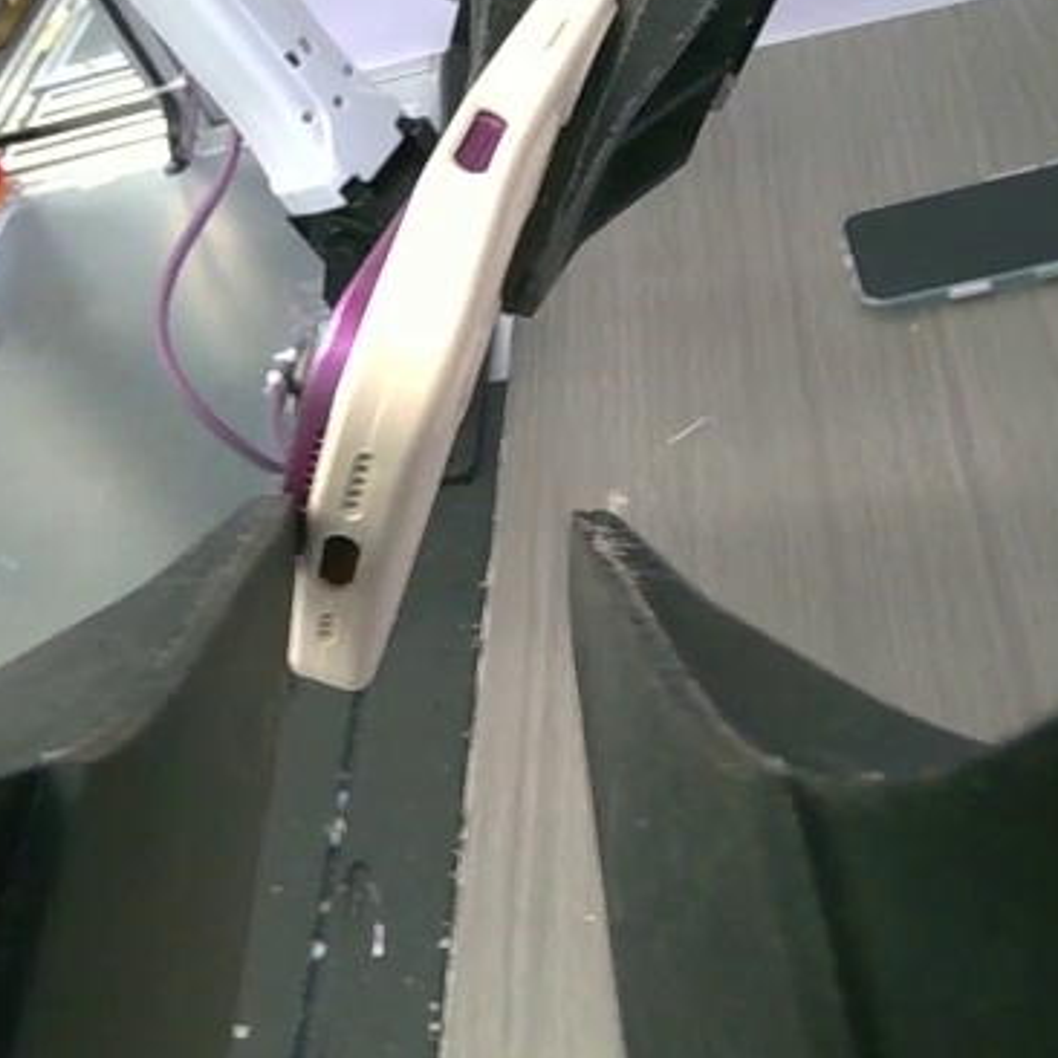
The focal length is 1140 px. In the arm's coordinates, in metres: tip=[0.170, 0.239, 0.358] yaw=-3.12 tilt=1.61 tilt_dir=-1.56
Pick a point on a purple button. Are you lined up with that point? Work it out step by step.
Purple button: at (487, 131)
Going straight down, the gripper lands at: (428, 528)
Gap right in the picture ≈ 0.015 m
Gap up in the picture ≈ 0.053 m
Picture right, in the arm's axes = (cos(yaw), sin(yaw)) = (cos(-3.12), sin(-3.12)) = (-1.000, -0.022)
Picture up, in the arm's axes = (-sin(yaw), cos(yaw)) = (0.022, -1.000)
Move = gap right · picture right + gap up · picture up = 0.015 · (-1.000, -0.022) + 0.053 · (0.022, -1.000) = (-0.014, -0.053) m
Target = tip + move = (0.170, 0.239) + (-0.014, -0.053) = (0.156, 0.186) m
Length of the move = √((-0.014)² + (-0.053)²) = 0.055 m
Lined up (within 0.02 m)? 0.055 ≥ 0.02, so no
